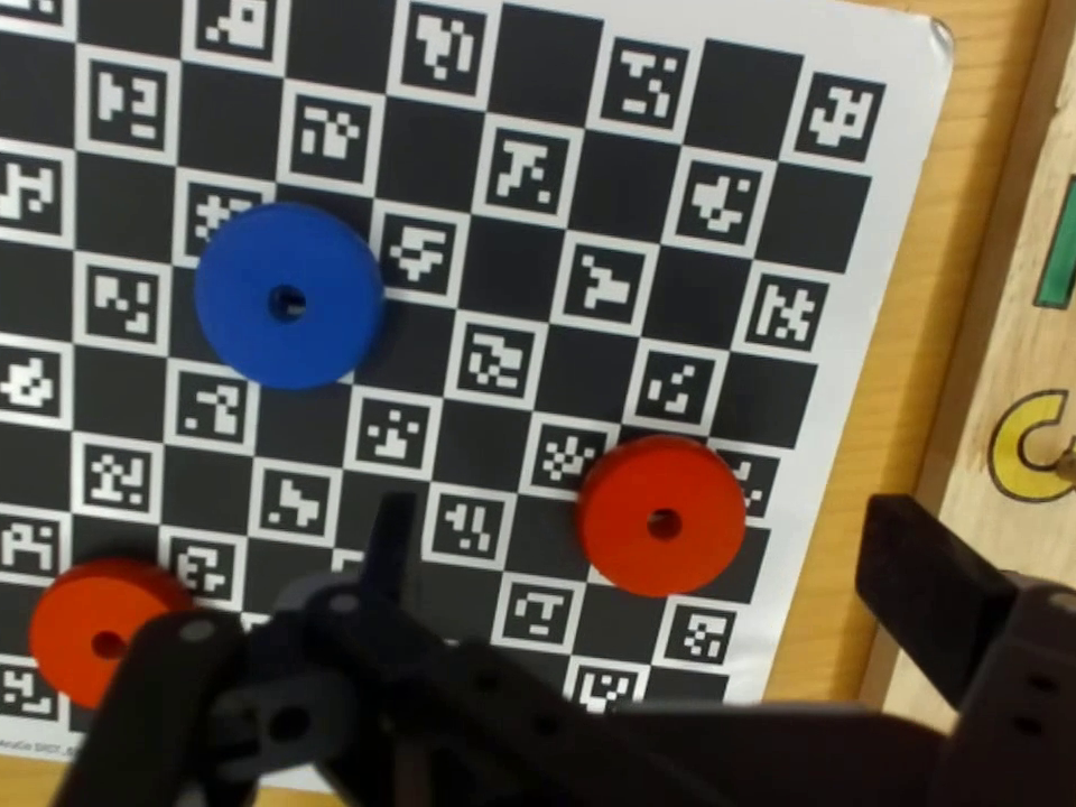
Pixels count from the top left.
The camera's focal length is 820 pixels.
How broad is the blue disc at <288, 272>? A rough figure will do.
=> Close to 37 millimeters.
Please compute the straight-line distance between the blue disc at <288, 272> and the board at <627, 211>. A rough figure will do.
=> Around 70 millimeters, point to point.
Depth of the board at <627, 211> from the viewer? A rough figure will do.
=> Looks like 169 millimeters.
